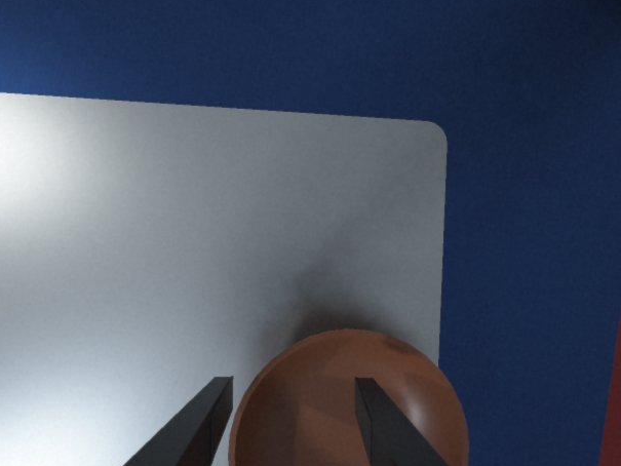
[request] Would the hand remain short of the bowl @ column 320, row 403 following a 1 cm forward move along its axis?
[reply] yes
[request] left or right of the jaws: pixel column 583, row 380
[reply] right
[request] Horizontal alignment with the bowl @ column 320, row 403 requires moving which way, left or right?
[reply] right
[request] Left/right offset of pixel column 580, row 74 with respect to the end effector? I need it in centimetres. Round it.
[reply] right: 17 cm
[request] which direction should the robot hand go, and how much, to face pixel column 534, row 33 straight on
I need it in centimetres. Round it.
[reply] right: 14 cm / up: 19 cm
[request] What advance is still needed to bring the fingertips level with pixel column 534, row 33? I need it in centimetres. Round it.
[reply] 4 cm
